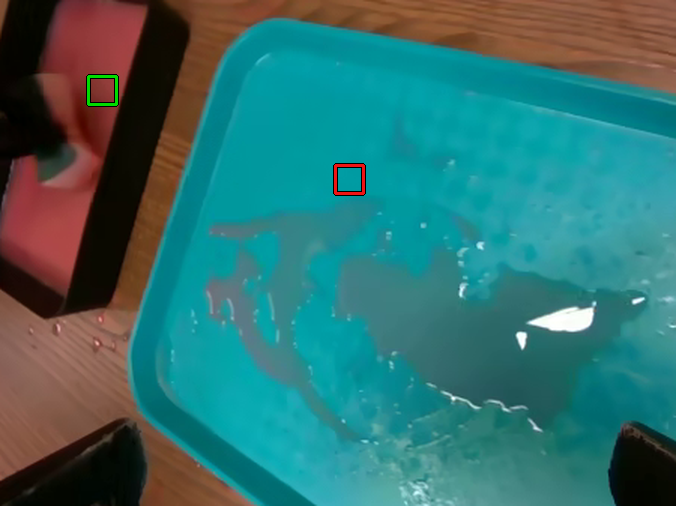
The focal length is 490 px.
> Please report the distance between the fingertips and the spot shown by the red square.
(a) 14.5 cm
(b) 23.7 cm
(b) 23.7 cm
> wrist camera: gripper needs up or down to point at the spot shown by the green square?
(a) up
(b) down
(a) up
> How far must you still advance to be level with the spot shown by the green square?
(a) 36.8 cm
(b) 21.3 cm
(a) 36.8 cm
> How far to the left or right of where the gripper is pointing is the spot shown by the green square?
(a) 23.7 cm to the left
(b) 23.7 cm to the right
(a) 23.7 cm to the left
